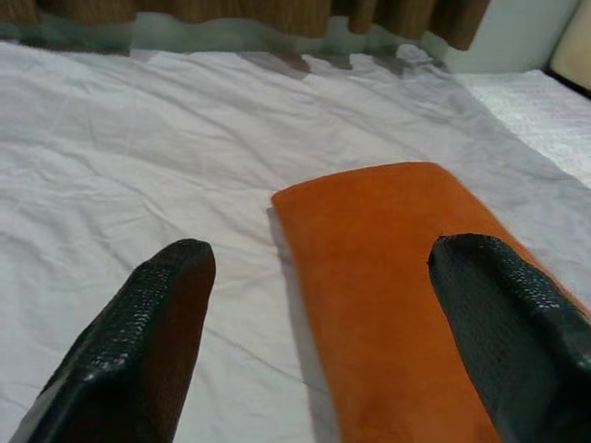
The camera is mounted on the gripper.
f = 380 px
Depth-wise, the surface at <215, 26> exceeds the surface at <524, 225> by twenty-five centimetres.
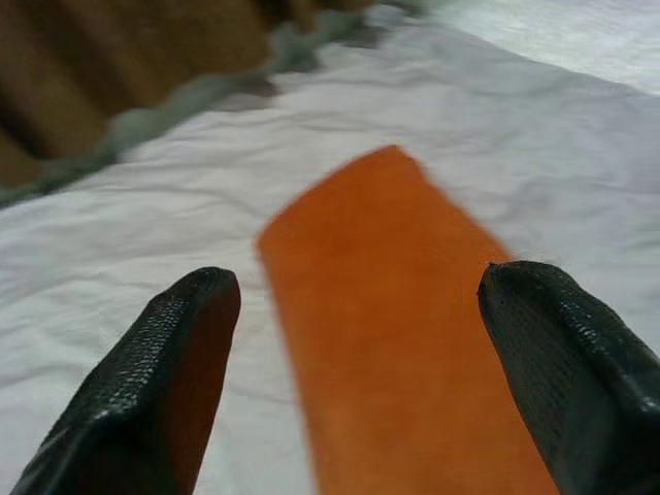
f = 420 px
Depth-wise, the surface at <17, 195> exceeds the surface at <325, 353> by fifty-three centimetres.
